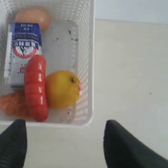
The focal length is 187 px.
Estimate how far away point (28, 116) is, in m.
0.264
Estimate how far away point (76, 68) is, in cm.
31.9
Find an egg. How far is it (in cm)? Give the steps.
Pixel: (32, 16)
Edge pixels: (18, 11), (49, 22)
Size in the image = √((49 − 18)² + (22 − 11)²) = 33 px
True size ≈ 5.3 cm
Depth = focal length × true size / size in the image = 187 × 5.3 / 33 = 30.0 cm
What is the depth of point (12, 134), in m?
0.094
